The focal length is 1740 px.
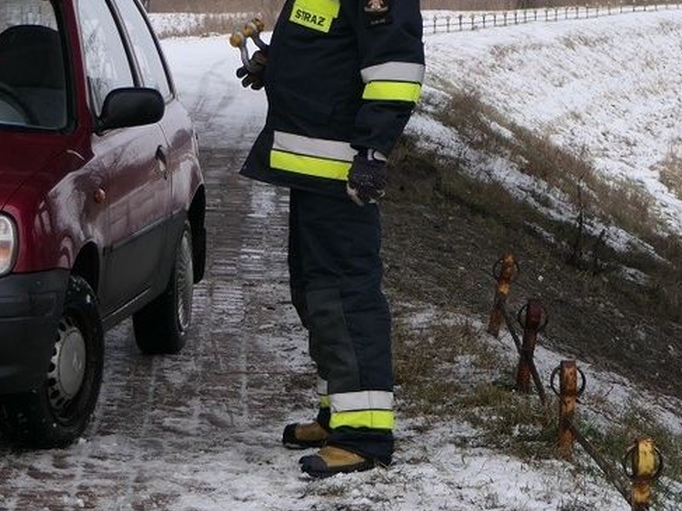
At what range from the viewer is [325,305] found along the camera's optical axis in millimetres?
6039

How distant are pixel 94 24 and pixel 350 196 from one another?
1786 mm

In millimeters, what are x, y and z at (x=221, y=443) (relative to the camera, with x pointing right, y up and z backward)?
(-448, -706, -6565)

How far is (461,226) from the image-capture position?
14887mm

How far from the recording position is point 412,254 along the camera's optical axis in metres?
12.6

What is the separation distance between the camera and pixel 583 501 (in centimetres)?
584

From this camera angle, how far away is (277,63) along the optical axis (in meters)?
6.01

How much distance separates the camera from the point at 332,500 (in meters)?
5.78

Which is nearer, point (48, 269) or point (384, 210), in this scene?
point (48, 269)

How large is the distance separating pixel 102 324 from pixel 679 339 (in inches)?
309

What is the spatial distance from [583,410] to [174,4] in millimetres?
43724

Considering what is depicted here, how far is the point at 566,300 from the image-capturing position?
1316cm

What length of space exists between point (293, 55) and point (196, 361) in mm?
2412

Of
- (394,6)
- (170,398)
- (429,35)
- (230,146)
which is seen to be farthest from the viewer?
(429,35)

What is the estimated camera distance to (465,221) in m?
15.2

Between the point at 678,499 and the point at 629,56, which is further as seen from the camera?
the point at 629,56

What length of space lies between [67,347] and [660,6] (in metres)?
60.6

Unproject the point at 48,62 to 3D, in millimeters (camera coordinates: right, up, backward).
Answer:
(-1135, 749, -6714)

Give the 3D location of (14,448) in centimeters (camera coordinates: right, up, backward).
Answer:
(-117, -69, -625)

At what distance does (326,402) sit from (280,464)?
11.4 inches

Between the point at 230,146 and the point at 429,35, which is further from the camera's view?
the point at 429,35

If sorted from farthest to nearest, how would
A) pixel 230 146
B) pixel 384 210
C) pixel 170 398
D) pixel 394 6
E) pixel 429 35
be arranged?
pixel 429 35 > pixel 230 146 > pixel 384 210 > pixel 170 398 > pixel 394 6

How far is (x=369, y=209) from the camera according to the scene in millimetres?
6053
